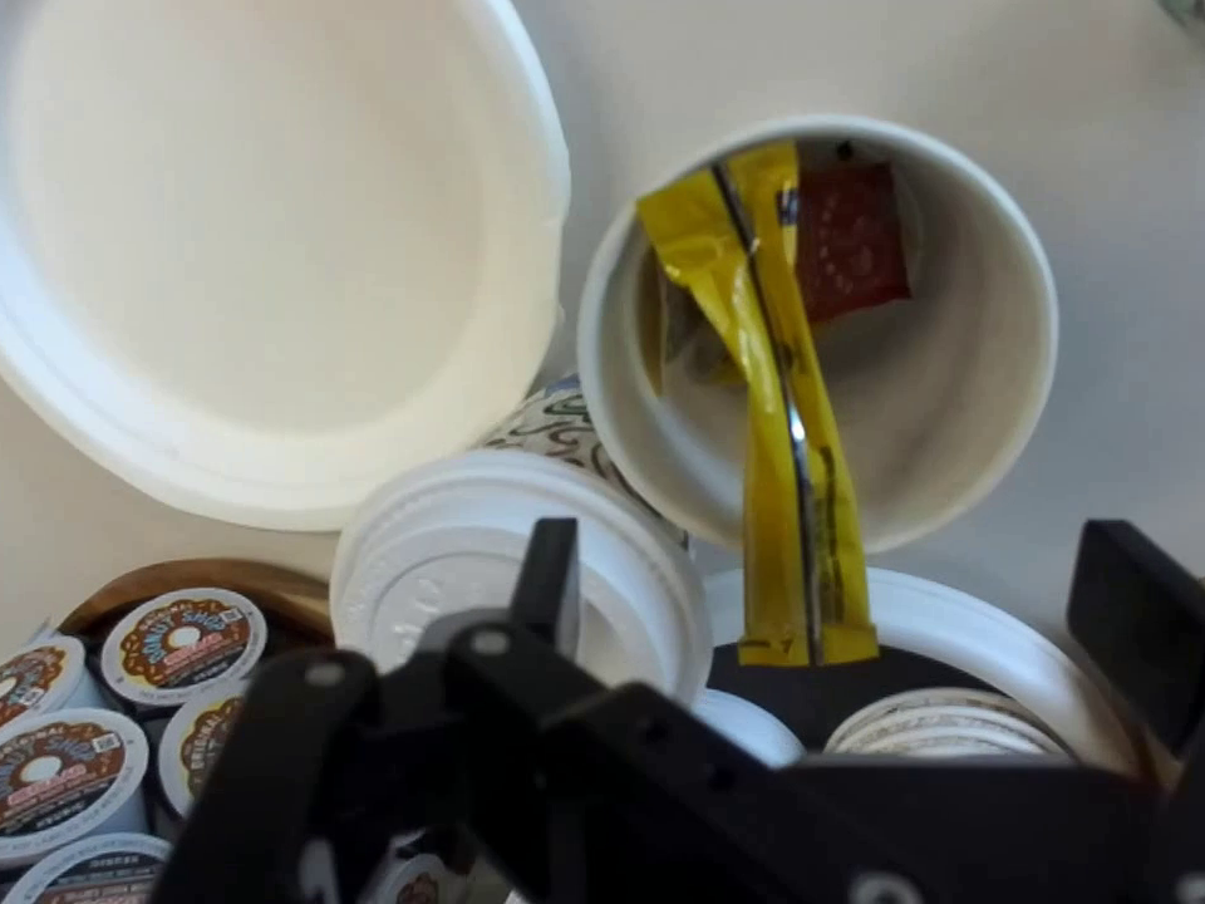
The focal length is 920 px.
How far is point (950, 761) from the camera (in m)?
0.097
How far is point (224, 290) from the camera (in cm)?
30.9
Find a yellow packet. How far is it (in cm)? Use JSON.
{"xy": [722, 217], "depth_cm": 16.5}
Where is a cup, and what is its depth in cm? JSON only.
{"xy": [933, 359], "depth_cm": 22.4}
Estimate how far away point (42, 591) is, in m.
0.389
